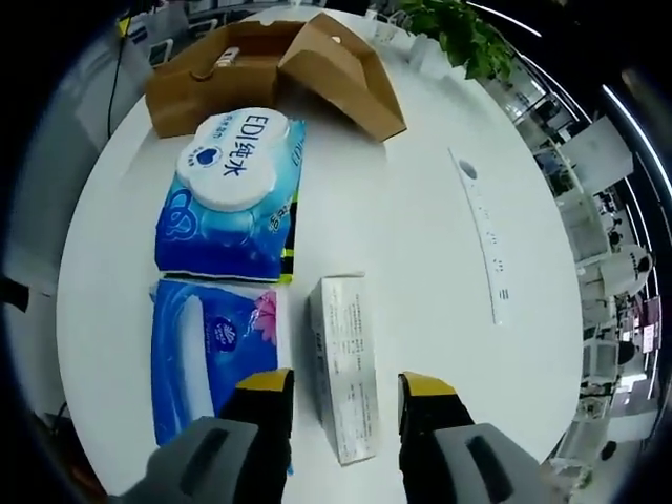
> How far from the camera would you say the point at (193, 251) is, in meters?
0.115 m
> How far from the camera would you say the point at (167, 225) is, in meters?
0.104 m
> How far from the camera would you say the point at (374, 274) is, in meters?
0.203 m
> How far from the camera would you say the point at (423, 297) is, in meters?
0.213 m
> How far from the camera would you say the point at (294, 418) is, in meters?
0.147 m
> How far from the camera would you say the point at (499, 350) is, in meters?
0.233 m
